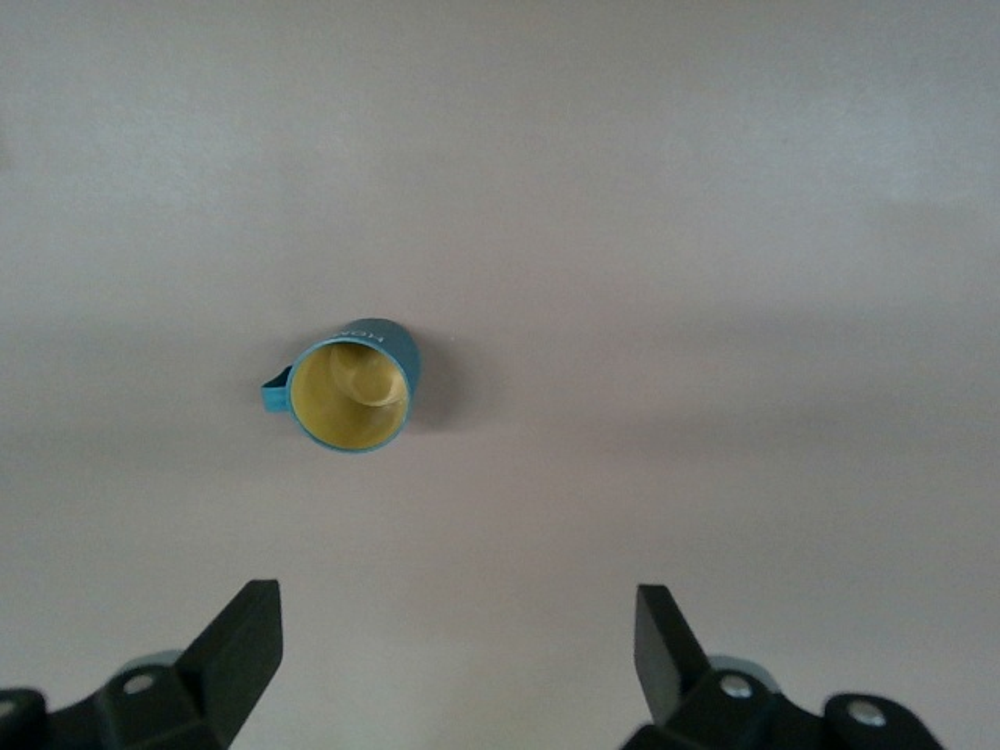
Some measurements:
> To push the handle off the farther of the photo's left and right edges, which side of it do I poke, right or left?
Left.
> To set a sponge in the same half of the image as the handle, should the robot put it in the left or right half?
Left.
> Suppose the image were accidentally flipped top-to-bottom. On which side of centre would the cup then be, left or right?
Left.
